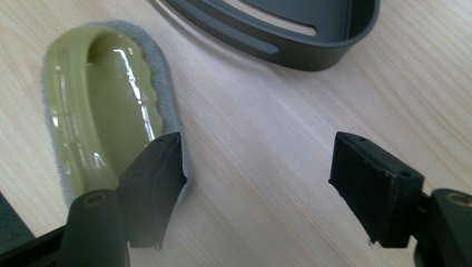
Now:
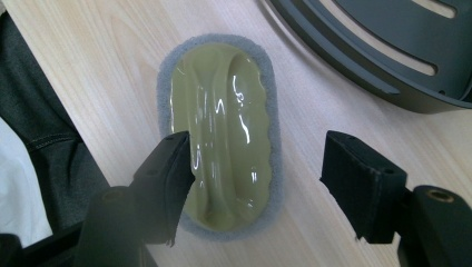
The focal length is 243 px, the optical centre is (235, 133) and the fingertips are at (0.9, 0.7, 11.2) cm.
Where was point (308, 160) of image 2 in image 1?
[215, 135]
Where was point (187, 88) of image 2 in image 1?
[52, 74]
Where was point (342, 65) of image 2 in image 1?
[224, 34]
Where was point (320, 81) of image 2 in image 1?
[213, 56]
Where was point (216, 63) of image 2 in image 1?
[76, 39]
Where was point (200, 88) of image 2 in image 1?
[58, 68]
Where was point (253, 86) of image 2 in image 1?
[135, 64]
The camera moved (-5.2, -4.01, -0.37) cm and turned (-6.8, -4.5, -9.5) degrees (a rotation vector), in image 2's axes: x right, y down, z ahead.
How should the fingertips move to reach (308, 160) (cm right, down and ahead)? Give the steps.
In image 1: (215, 135)
Lens distortion: small
With the camera's turn undone = (215, 135) rotated by (6.8, 4.5, 9.5) degrees = (236, 104)
Shift in x = 236 − 308 = -72 px
Pixels from centre = 236 − 235 = 1 px
Depth = (focal length × move right − pixels from centre × move ahead) ÷ shift = (243 × (-5.2) − 1 × (-0.37)) ÷ (-72) = (-1263.6 − (-0.37)) ÷ (-72) = -1263.23 ÷ (-72) = 17.5 cm
Right of the camera = (x − centre x) × depth ÷ focal length = (308 − 235) × 17.5 ÷ 243 = 5.3 cm
Down from the camera = (y − centre y) × depth ÷ focal length = (160 − 133) × 17.5 ÷ 243 = 1.9 cm
Offset = (right, down, depth) − fingertips = (5.3, 1.9, 17.5) − (0.9, 0.7, 11.2) = (4.4, 1.2, 6.3) cm
Between the fingers? no
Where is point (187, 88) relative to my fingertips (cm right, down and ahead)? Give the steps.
In image 1: (52, 74)
Lens distortion: small
With the camera's turn undone = (52, 74) rotated by (6.8, 4.5, 9.5) degrees = (87, 19)
Shift in x = 87 − 187 = -100 px
Pixels from centre = 87 − 235 = -148 px
Depth = (focal length × move right − pixels from centre × move ahead) ÷ shift = (243 × (-5.2) − (-148) × (-0.37)) ÷ (-100) = (-1263.6 − 54.76) ÷ (-100) = -1318.36 ÷ (-100) = 13.2 cm
Right of the camera = (x − centre x) × depth ÷ focal length = (187 − 235) × 13.2 ÷ 243 = -2.6 cm
Down from the camera = (y − centre y) × depth ÷ focal length = (88 − 133) × 13.2 ÷ 243 = -2.4 cm
Offset = (right, down, depth) − fingertips = (-2.6, -2.4, 13.2) − (0.9, 0.7, 11.2) = (-3.5, -3.1, 2.0) cm
Between the fingers? no
